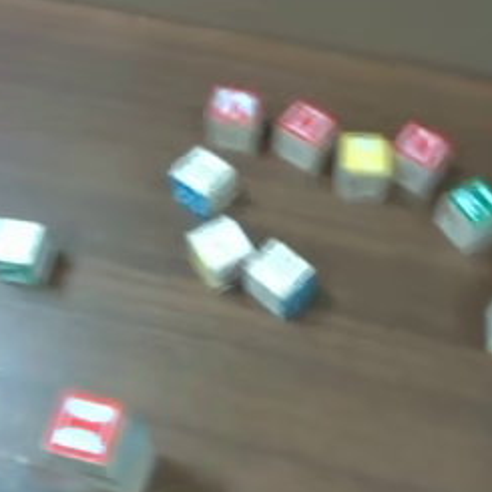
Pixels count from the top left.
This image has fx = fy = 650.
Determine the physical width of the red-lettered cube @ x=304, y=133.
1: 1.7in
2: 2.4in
1

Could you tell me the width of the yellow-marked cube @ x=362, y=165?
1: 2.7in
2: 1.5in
2

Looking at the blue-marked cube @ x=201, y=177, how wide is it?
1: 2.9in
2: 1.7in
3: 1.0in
2

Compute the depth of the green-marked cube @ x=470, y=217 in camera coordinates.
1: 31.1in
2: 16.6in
2

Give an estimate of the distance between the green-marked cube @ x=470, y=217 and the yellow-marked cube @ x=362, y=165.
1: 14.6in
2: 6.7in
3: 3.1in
3

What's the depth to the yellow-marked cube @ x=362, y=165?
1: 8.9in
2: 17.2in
2

